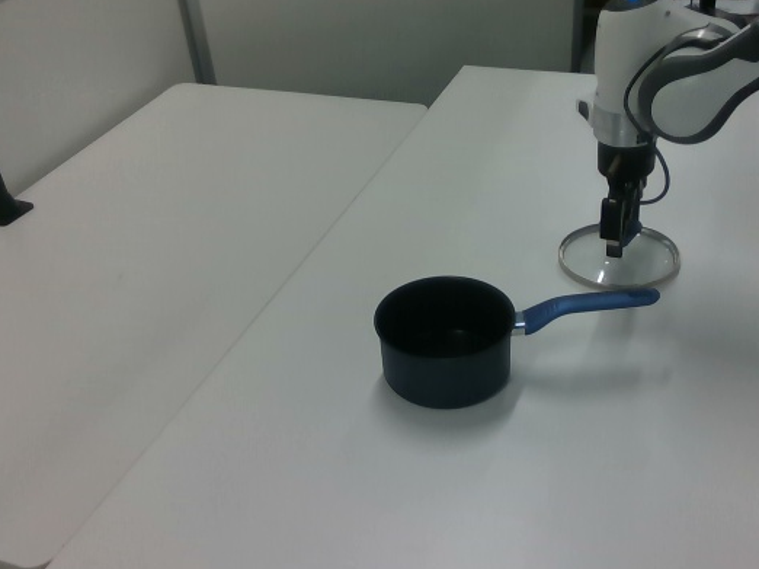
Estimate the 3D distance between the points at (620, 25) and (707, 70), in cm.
13.7
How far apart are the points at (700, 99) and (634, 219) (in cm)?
34.6
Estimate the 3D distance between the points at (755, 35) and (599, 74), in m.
0.216
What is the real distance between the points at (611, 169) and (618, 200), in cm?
4.2
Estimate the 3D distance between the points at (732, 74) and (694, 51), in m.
0.062
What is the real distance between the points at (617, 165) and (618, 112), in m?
0.078
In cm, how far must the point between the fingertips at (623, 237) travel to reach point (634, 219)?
4.4
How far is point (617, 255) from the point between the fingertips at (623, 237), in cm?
5.5
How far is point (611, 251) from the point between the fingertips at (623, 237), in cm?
5.7
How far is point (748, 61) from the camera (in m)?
0.928
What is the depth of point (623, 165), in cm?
115.3
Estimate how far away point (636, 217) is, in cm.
128.9
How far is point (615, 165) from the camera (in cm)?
115.7
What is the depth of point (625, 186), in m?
1.174
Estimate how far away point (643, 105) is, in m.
1.011
